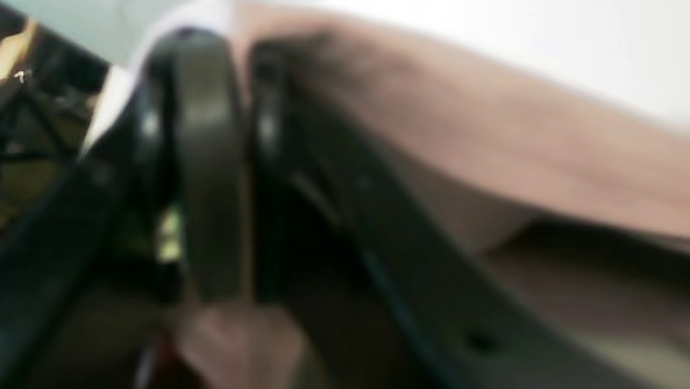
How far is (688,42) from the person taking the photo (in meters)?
0.33

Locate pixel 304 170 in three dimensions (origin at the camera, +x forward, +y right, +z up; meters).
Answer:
(0.090, -0.006, 0.003)

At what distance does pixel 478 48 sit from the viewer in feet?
1.42

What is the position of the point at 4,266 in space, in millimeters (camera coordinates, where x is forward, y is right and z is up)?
(66, -37, -8)

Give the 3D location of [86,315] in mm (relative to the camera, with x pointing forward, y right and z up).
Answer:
(68, -29, -13)

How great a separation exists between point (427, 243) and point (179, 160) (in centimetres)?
4.0

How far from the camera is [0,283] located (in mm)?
63

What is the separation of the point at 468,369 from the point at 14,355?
4.0 centimetres

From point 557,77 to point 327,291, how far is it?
324 millimetres

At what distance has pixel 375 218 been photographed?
0.255 feet

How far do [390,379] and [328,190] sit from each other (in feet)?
0.08

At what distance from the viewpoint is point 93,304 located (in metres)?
0.07

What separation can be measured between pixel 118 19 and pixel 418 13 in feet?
1.54

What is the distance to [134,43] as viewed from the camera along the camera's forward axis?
2.718 feet

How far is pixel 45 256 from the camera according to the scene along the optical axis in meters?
0.07

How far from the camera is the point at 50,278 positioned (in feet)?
0.21

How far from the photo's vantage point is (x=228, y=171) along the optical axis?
9.4 centimetres
